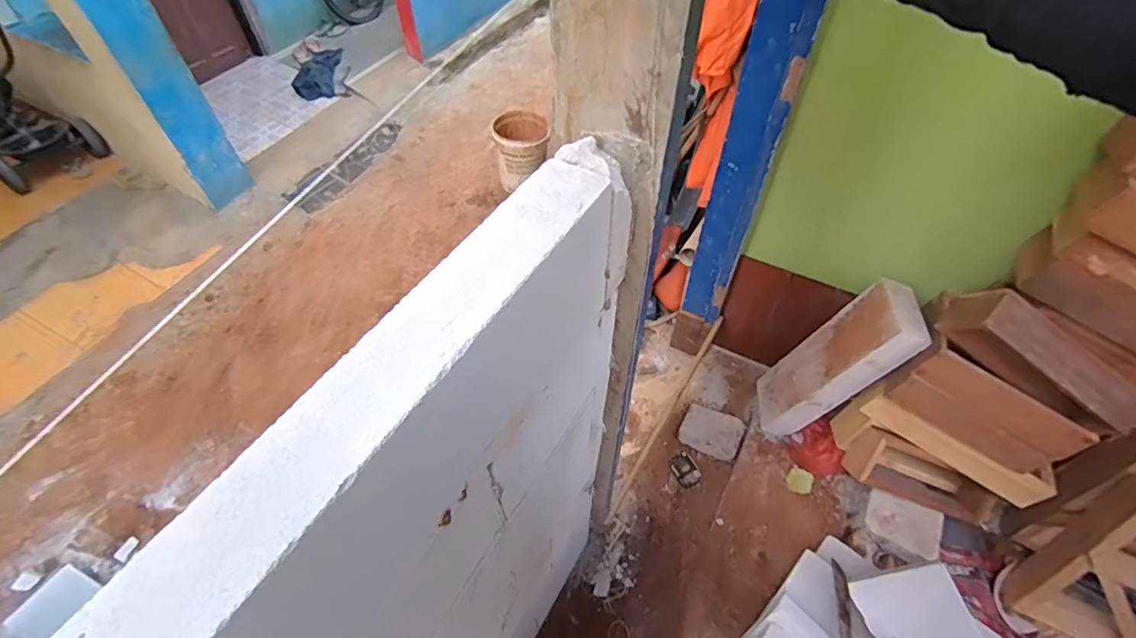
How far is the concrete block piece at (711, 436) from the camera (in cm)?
184.3
